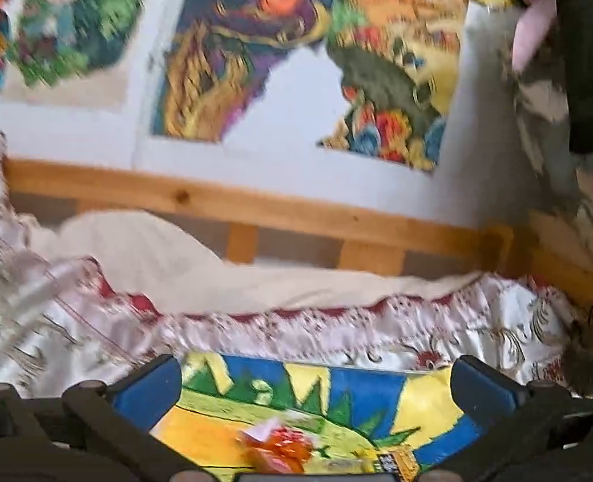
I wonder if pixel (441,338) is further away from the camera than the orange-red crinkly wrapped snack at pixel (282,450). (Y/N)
Y
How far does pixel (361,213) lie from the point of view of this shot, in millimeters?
704
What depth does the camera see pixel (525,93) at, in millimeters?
612
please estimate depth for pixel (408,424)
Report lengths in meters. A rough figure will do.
0.44
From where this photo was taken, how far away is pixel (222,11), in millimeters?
640
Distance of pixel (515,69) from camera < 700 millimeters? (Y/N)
Y
